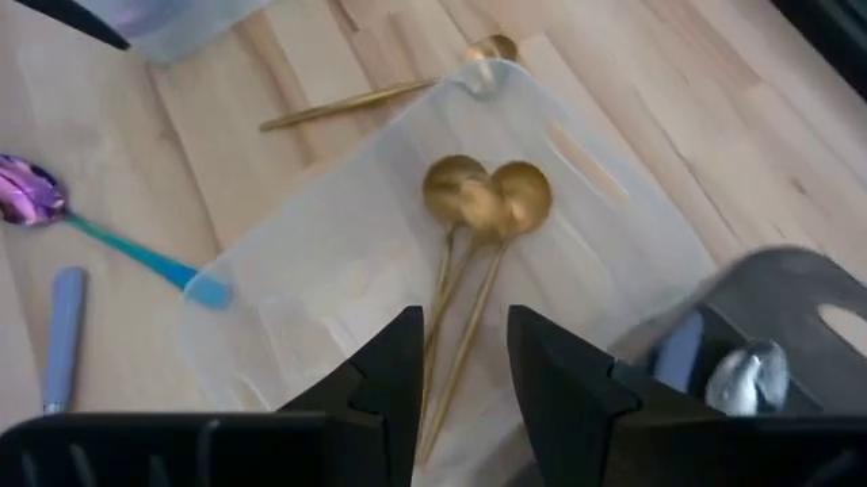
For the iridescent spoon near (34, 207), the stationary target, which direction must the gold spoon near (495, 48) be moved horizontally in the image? left
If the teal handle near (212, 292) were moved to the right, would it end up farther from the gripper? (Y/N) N.
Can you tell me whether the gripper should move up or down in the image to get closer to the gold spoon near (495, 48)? up
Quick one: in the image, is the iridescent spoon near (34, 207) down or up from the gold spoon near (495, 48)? down
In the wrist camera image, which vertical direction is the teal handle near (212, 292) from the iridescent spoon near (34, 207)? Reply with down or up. down
